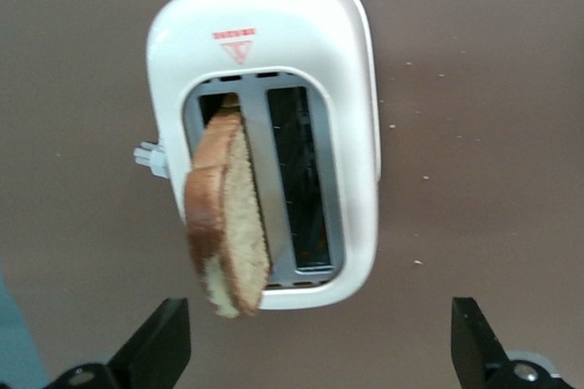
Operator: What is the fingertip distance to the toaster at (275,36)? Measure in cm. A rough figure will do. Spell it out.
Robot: fifteen centimetres
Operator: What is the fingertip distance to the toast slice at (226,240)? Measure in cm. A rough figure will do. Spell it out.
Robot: seven centimetres
